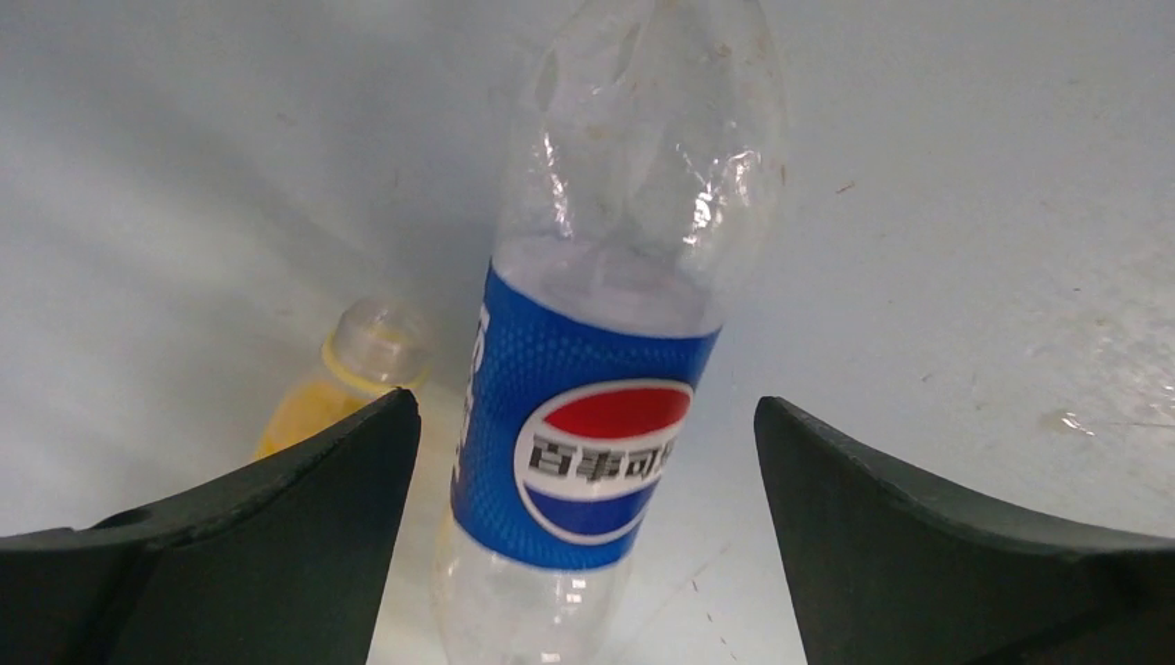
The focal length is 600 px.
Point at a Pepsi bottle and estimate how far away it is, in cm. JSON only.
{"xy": [646, 142], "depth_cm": 13.7}
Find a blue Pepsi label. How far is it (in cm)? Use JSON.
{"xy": [581, 388], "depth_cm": 13.8}
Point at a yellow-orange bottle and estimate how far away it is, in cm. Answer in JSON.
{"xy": [373, 356], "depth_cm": 17.1}
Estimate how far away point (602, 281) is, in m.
0.130
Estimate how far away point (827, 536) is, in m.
0.102
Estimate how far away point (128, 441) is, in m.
0.261
